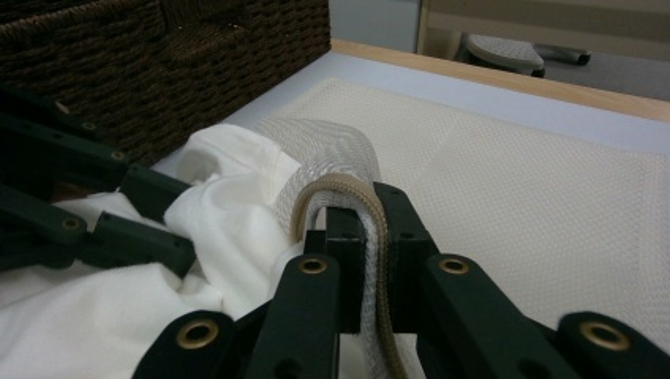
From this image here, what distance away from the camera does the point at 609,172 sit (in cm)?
24.5

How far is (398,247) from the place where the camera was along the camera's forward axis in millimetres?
79

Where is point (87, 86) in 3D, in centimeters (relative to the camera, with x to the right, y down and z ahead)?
(-16.2, -6.8, 22.4)

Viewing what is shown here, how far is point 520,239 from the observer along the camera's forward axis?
0.673 feet

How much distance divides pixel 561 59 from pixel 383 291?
1992 mm

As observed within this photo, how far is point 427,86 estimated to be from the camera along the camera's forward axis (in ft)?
1.174

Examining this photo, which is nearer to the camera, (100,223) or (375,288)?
(375,288)

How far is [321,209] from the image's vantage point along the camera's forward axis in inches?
4.27

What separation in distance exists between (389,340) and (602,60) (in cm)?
206.2

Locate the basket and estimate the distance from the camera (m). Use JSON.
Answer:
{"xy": [158, 71], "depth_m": 0.261}

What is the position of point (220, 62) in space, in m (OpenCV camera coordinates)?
(-0.101, -0.113, 0.305)

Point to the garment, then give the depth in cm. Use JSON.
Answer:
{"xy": [233, 232], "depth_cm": 13.6}

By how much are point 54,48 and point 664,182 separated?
40.3 cm

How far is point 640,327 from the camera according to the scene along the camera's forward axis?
0.163 metres

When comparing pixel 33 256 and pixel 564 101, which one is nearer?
pixel 33 256

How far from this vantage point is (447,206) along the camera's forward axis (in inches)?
8.97

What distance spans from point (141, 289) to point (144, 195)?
0.197ft

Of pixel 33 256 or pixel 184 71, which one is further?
pixel 184 71

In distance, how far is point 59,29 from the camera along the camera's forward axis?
0.662 ft
